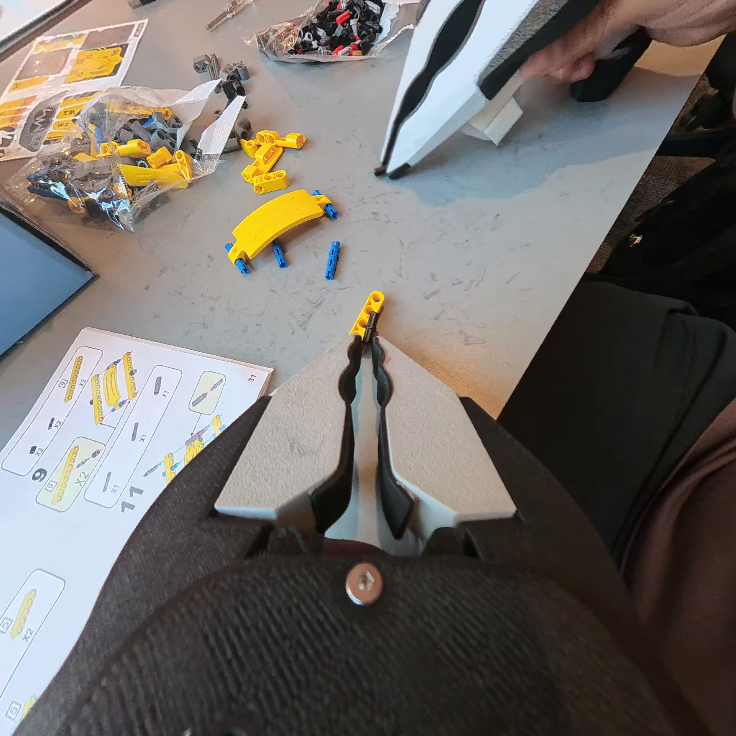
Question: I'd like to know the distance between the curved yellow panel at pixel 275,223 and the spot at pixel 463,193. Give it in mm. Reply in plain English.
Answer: Between the curved yellow panel at pixel 275,223 and the spot at pixel 463,193, the distance is 115 millimeters.

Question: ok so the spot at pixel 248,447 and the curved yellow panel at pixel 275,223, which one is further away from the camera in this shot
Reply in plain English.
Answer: Between the spot at pixel 248,447 and the curved yellow panel at pixel 275,223, the one lying at greater depth is the curved yellow panel at pixel 275,223.

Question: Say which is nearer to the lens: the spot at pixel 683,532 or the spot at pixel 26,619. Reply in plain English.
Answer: Between the spot at pixel 683,532 and the spot at pixel 26,619, the one that comes first in depth is the spot at pixel 26,619.

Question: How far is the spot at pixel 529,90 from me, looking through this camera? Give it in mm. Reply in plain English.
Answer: The estimated depth of the spot at pixel 529,90 from the camera is 213 millimeters.

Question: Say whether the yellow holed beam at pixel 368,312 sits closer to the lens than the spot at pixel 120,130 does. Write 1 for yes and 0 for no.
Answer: 1

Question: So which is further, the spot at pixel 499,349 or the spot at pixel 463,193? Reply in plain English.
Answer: Comparing the spot at pixel 499,349 with the spot at pixel 463,193, the object at greater depth is the spot at pixel 463,193.

